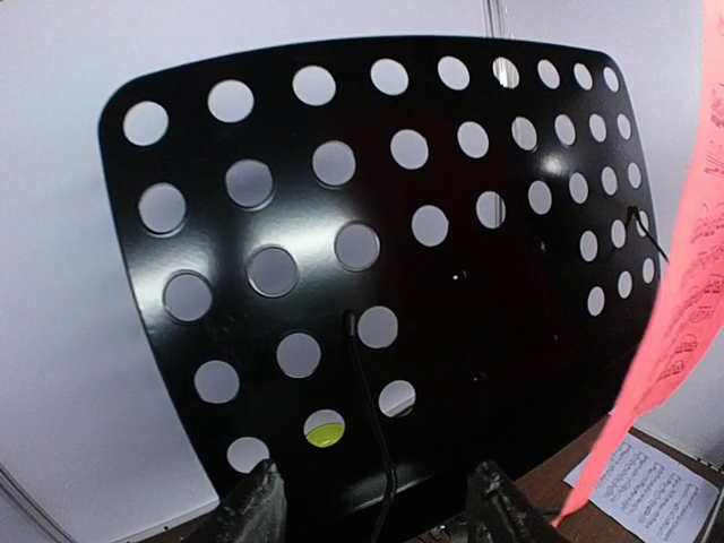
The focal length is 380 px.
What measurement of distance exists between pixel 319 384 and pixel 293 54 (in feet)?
0.55

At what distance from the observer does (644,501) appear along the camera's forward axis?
1.681ft

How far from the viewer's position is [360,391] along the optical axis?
192 millimetres

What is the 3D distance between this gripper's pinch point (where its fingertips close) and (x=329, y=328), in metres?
0.10

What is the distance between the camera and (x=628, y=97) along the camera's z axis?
0.26m

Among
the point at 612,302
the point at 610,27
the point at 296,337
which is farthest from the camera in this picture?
the point at 610,27

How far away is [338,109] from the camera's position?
180 millimetres

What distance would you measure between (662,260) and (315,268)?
12.92 inches

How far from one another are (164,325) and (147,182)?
0.07 meters

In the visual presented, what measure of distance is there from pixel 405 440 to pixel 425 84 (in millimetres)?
202

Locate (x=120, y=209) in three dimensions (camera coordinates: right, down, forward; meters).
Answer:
(-0.114, -0.033, 0.145)

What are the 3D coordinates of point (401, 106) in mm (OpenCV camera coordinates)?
(16, -95, 191)

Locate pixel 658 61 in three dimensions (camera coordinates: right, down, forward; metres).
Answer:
(0.531, -0.409, 0.483)

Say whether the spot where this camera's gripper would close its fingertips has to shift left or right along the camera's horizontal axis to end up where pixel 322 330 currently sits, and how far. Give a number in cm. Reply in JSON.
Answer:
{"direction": "left", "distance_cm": 2.5}

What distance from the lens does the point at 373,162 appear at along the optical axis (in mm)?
188

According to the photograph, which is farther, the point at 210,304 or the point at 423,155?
the point at 423,155

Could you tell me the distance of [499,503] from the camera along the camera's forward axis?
70mm

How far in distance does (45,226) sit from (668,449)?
1.20m

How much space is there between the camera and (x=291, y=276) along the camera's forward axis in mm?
178

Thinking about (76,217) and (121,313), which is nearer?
(76,217)

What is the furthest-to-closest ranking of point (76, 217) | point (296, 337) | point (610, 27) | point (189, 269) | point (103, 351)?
point (610, 27) > point (103, 351) > point (76, 217) > point (296, 337) > point (189, 269)

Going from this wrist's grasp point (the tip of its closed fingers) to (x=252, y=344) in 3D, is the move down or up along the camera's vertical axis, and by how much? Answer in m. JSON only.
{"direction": "up", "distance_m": 0.024}

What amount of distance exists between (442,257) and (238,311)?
11.0 centimetres

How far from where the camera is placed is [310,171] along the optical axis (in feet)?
0.58

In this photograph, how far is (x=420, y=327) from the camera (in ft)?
0.66

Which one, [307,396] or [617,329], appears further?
[617,329]

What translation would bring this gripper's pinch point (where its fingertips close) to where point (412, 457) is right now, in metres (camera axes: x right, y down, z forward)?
(0.022, 0.048, 0.110)
